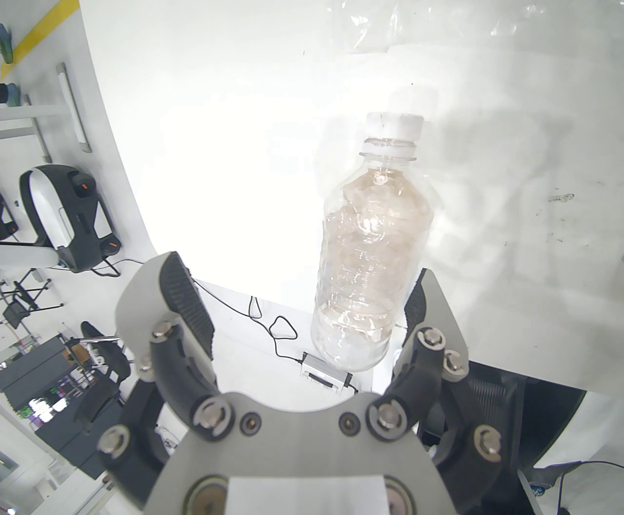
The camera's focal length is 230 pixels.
Which object, point (215,165) or point (285,395), has more distance to the camera? point (285,395)
Between point (307,126) and point (198,114), which is at greater depth? point (198,114)
In terms of distance from the camera, does point (532,394) exceed point (296,92)? Reply YES or NO. YES.
what is distance of point (434,225) to the camera
I need it in cm. Round it. Leave out the unit. 17
